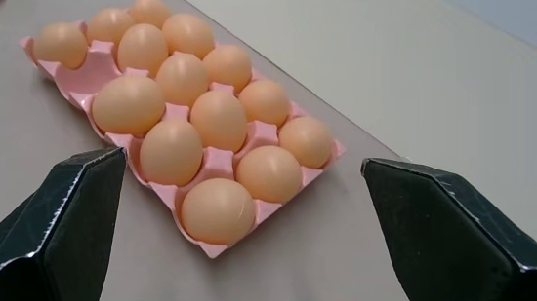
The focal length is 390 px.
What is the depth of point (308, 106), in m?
0.342
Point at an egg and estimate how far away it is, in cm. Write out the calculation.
Location: (219, 206)
Edge pixels: (181, 207), (254, 214)
Size in pixels = √((254 − 181)² + (214 − 207)²) = 73 px
Physical size ≈ 4.1 cm
Distance = focal length × physical size ÷ size in pixels = 390 × 4.1 ÷ 73 = 21.9 cm
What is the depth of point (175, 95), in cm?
26.8
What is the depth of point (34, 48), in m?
0.291
